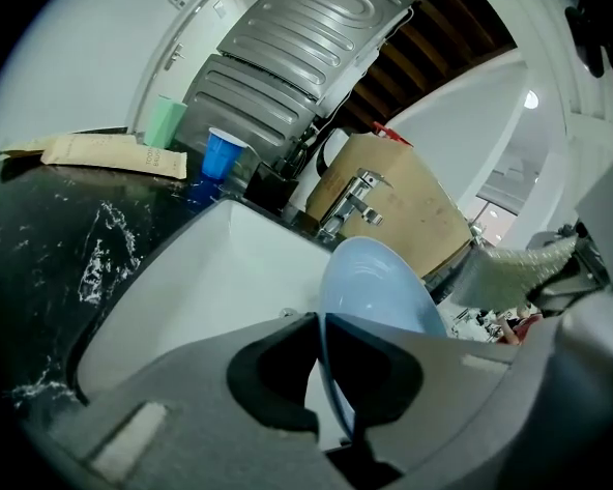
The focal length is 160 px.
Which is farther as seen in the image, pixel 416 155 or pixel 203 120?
pixel 203 120

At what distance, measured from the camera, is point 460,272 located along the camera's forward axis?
1122mm

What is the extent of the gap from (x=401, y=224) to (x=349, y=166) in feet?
0.927

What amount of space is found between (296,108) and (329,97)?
5.80 inches

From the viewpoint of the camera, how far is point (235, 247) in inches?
12.06

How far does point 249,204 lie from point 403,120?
2158mm

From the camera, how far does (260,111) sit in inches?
17.49

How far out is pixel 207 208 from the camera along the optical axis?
0.629 ft

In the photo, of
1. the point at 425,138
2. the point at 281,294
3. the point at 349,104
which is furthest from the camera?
the point at 349,104

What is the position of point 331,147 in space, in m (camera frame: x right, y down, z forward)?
(0.200, -0.795, 1.131)

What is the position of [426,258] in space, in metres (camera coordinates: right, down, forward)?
(0.464, 0.058, 0.514)

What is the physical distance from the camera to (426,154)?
35.16 inches

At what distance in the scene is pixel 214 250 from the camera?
0.250 m

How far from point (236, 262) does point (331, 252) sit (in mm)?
200

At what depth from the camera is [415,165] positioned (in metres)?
0.317

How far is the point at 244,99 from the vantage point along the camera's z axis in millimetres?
415

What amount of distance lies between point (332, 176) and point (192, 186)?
0.554 meters

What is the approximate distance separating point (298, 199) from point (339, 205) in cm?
98.4

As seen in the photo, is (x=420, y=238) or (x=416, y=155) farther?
(x=420, y=238)

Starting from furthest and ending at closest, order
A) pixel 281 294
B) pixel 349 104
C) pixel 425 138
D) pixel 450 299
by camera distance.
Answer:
pixel 349 104, pixel 450 299, pixel 425 138, pixel 281 294

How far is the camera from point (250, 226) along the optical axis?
0.981ft

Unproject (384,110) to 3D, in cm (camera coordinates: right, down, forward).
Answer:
(89.6, -157.2, 133.0)

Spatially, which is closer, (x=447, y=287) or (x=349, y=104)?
(x=447, y=287)
